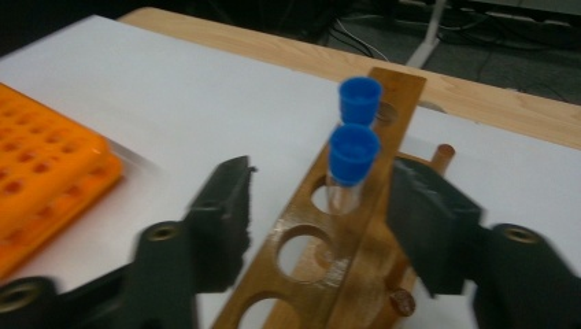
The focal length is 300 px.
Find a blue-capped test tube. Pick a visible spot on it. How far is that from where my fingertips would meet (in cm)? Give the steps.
Where the fingertips would meet: pixel (313, 181), depth: about 11.2 cm
Blue-capped test tube: pixel (354, 143), depth: about 9.8 cm
Ahead = object depth - fingertip depth = 9.8 - 11.2 = -1.4 cm
Right of the fingertips: about 1.2 cm
Down from the fingertips: about -1.3 cm
Total distance = sqrt(ahead^2 + right^2 + down^2) = sqrt((-1.4)^2 + 1.2^2 + (-1.3)^2) = 2.3 cm
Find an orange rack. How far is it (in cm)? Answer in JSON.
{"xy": [59, 165], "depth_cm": 20.9}
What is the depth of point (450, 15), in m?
1.70
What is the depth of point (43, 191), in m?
0.20
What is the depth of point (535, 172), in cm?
23.5
